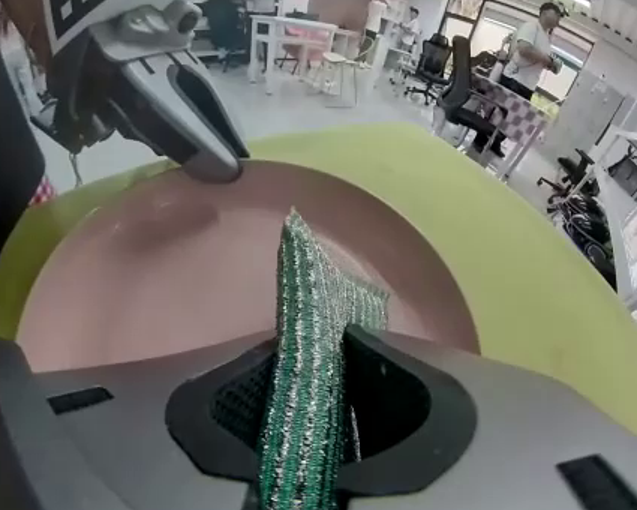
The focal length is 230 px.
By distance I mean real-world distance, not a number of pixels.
Based on this photo, what's the distance between the spot at (498, 345) and the spot at (382, 260)?
12.3 cm
distance from camera to the spot at (492, 183)?
29.1 cm
Depth of the spot at (498, 345) from the viewer?
15.4 cm
distance camera the spot at (387, 93)
291.2 cm
Compute the depth of the spot at (348, 264) in camera coordinates.
17.3 cm
